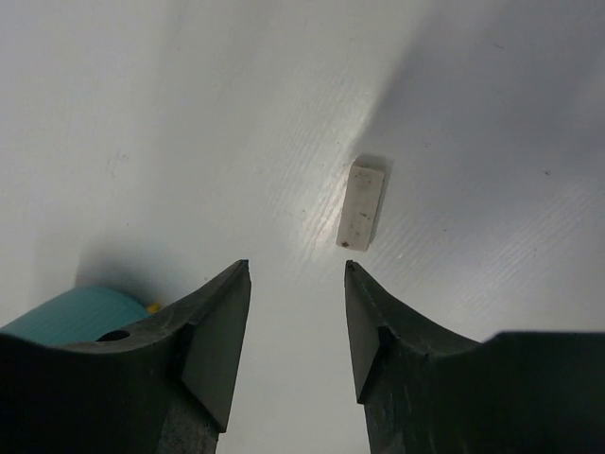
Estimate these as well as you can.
<question>How far do the fingertips need to slide left or right to match up with the small white block?
[1] right: 3.7 centimetres [2] left: 3.7 centimetres</question>
<answer>[1]</answer>
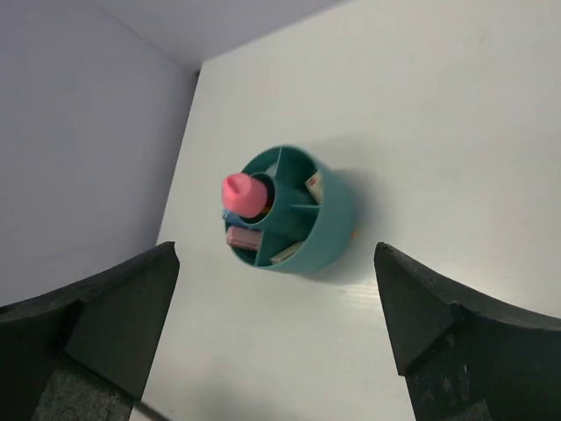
<question>How far do the fingertips need to slide left or right to match up with the pink glue stick @ (244, 193)?
[1] left: 4.0 centimetres [2] right: 4.0 centimetres</question>
<answer>[1]</answer>
